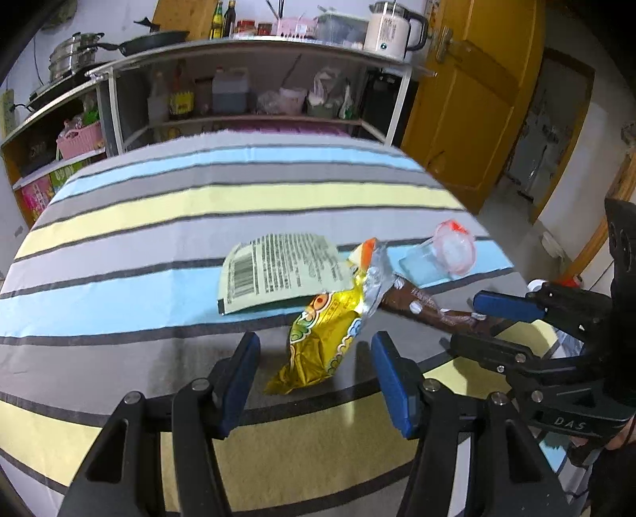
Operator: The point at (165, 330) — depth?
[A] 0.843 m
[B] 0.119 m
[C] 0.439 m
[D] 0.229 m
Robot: [B] 0.119 m
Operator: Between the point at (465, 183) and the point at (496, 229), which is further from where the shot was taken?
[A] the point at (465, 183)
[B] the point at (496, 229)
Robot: [B] the point at (496, 229)
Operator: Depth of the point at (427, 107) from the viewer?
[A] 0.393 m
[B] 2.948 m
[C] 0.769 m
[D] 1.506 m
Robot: [C] 0.769 m
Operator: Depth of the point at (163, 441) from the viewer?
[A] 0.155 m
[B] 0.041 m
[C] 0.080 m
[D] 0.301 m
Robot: [C] 0.080 m
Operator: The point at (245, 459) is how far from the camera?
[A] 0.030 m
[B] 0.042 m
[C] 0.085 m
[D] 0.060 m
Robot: [C] 0.085 m
